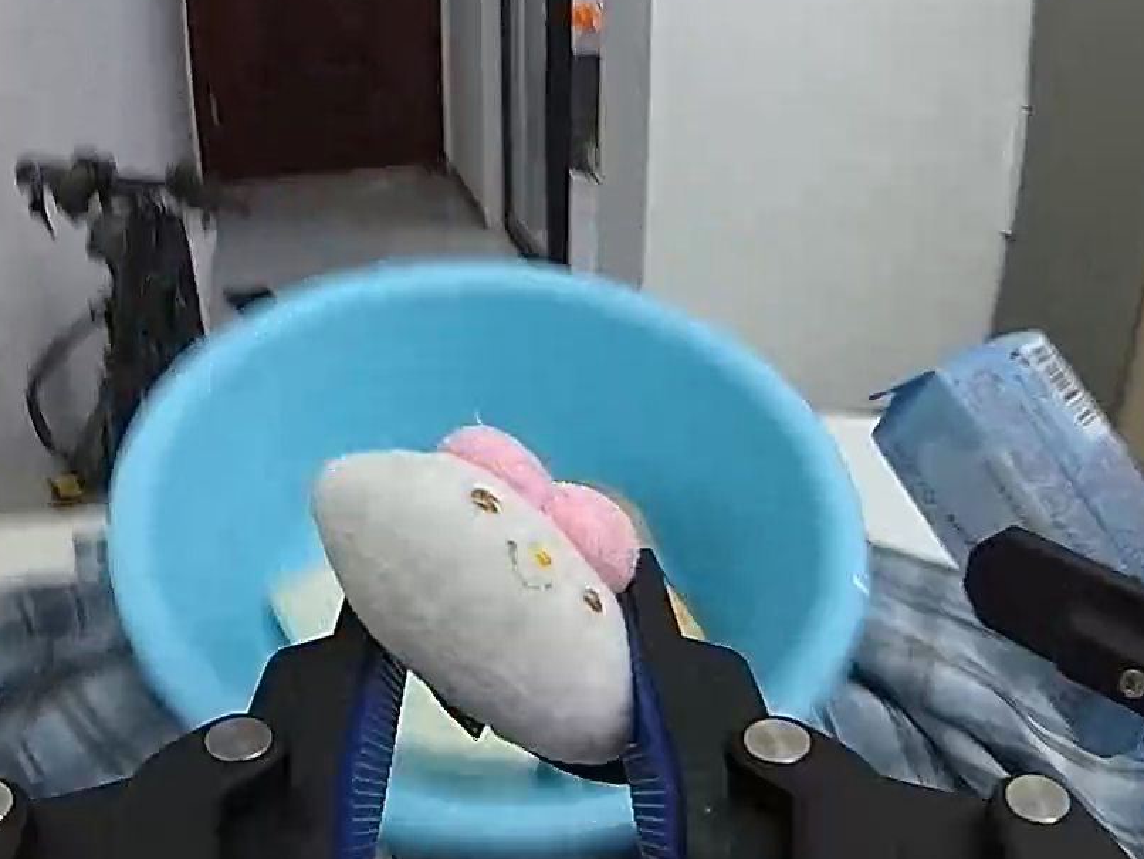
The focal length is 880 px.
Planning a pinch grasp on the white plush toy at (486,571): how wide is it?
approx. 0.041 m
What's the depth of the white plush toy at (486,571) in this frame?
approx. 0.092 m
